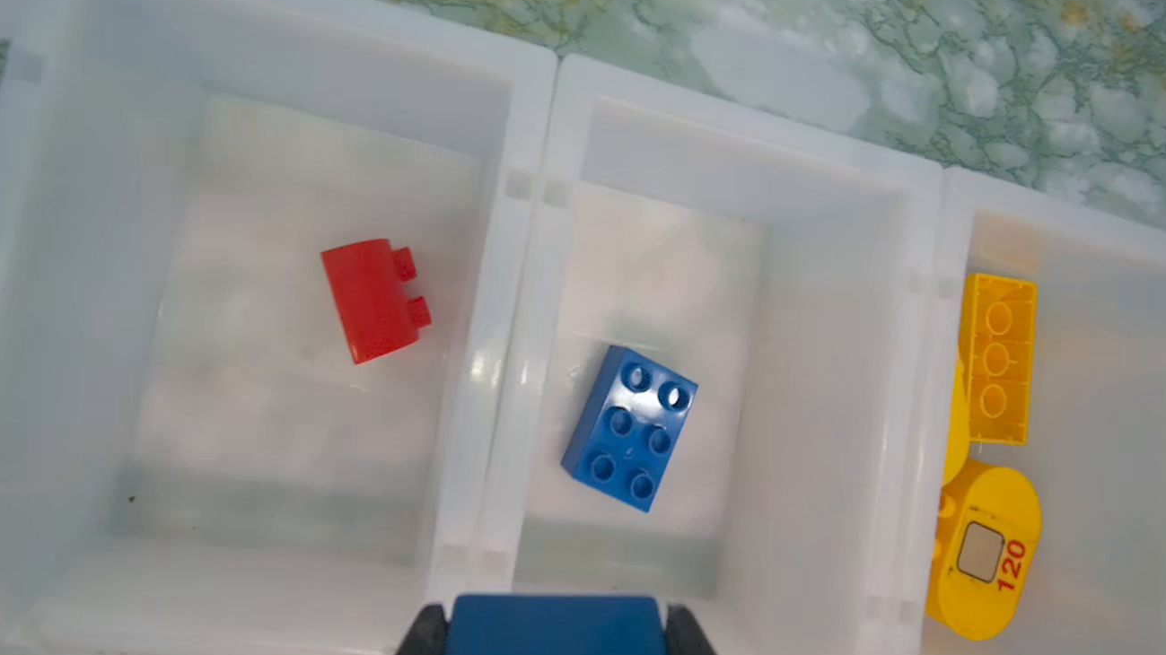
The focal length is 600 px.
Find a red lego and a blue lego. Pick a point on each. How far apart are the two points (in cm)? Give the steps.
Red lego: at (368, 273), depth ~ 17.7 cm
Blue lego: at (637, 400), depth ~ 21.9 cm
Gap in the image plane ~ 9.5 cm
Depth gap = 21.9 - 17.7 = 4.2 cm
Straight-line distance = sqrt(gap in the image plane**2 + depth gap**2) = sqrt(9.5**2 + 4.2**2) = 10.4 cm
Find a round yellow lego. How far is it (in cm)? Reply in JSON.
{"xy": [991, 508], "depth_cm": 23.4}
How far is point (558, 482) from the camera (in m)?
0.231
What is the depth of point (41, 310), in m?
0.143
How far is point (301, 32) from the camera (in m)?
0.146
